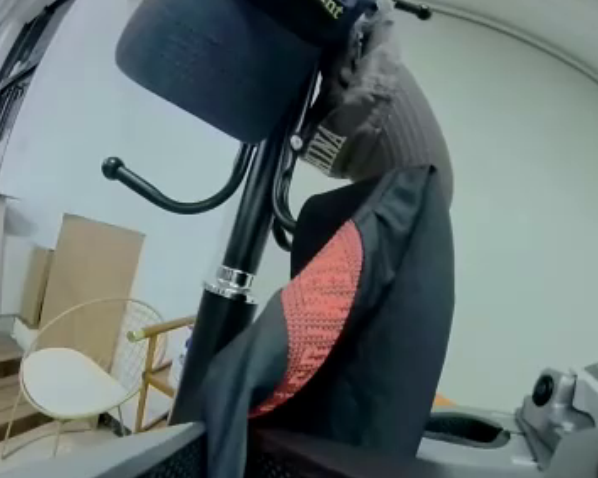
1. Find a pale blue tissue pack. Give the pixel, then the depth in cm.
I can't tell, because I don't see any pale blue tissue pack.
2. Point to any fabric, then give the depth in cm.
(355, 311), 10 cm
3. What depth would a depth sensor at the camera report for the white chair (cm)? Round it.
Close to 51 cm.
